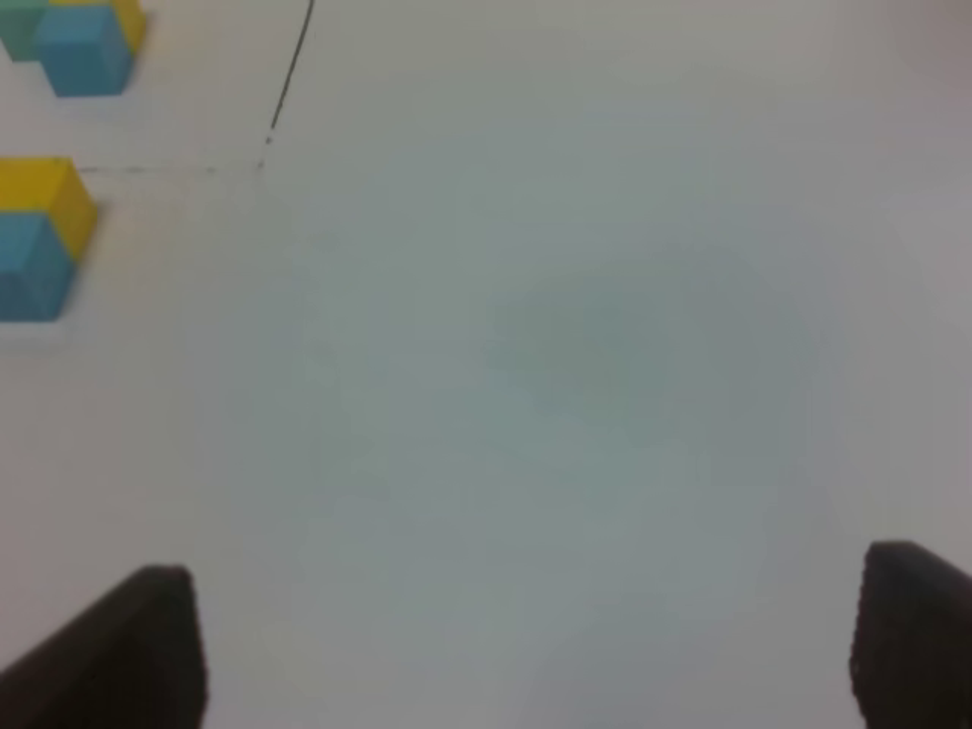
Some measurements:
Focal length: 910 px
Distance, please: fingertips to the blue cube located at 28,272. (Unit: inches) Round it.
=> About 13 in
